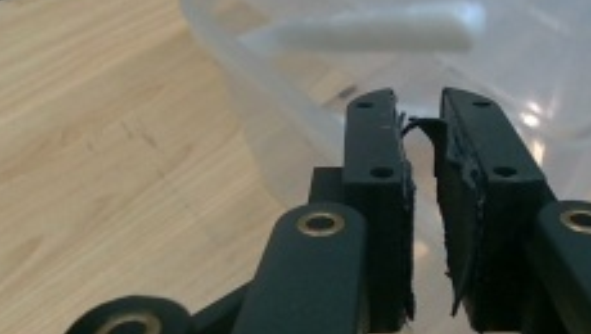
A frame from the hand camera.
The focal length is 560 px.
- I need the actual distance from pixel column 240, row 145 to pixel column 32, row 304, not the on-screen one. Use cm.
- Looks like 11.7 centimeters.
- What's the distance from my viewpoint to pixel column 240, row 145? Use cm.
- Somewhere near 30.2 centimeters.
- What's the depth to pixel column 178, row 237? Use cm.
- It's 27.1 centimeters away.
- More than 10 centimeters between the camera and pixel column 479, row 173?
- No.
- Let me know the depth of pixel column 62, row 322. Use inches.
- Approximately 10.0 inches.
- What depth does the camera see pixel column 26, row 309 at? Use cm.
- Estimated at 26.1 centimeters.
